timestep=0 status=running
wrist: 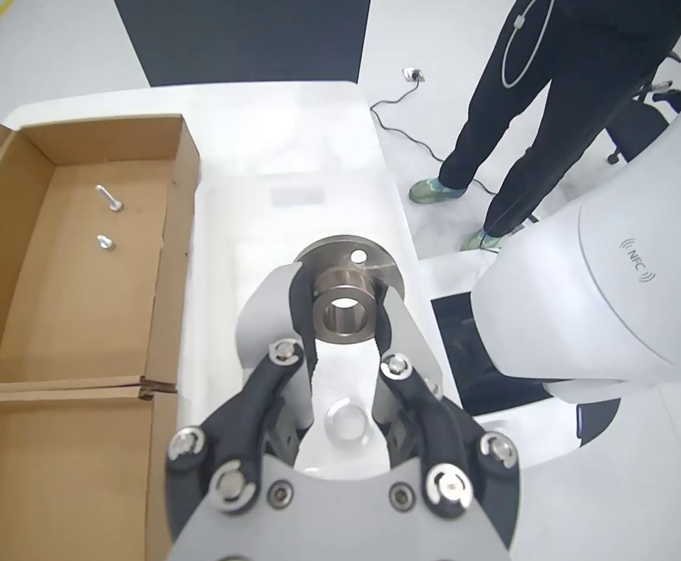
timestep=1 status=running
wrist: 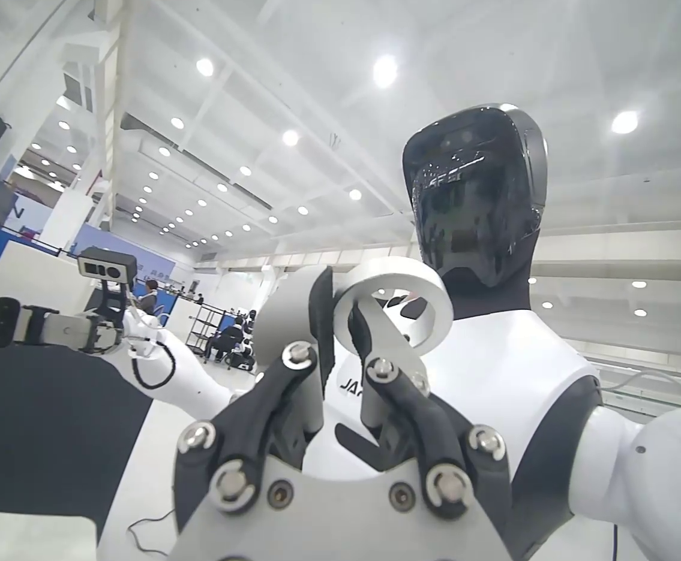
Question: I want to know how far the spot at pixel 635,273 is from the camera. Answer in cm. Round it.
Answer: 528 cm

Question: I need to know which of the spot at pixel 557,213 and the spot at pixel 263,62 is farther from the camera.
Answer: the spot at pixel 557,213

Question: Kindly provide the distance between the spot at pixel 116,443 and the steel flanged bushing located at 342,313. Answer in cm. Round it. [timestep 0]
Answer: 29 cm

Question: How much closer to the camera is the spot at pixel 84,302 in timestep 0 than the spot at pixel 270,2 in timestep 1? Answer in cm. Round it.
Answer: 369 cm

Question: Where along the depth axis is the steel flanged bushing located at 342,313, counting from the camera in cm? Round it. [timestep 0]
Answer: 14 cm

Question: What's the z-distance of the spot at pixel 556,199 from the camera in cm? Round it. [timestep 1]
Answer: 554 cm

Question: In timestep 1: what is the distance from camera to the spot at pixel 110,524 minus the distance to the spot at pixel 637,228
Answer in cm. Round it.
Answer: -392 cm

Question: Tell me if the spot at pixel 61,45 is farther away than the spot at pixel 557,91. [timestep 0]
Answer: yes

